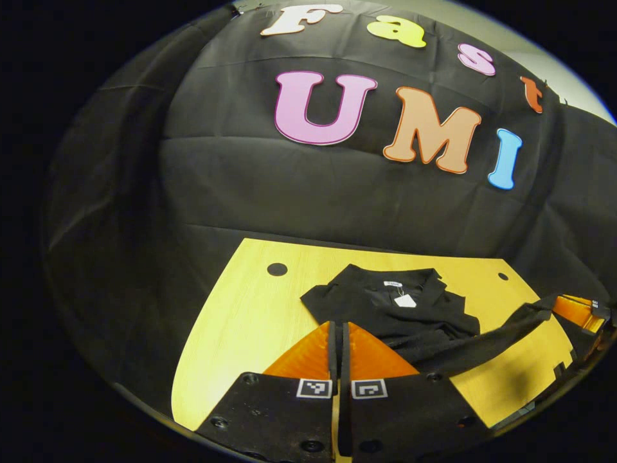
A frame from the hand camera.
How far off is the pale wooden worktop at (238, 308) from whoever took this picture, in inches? 14.1
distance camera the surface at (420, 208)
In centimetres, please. 61.3
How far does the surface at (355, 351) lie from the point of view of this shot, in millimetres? 93
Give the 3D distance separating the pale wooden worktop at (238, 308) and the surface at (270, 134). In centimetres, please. 52.4
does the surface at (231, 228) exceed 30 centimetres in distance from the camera Yes.
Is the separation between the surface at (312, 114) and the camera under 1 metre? Yes.
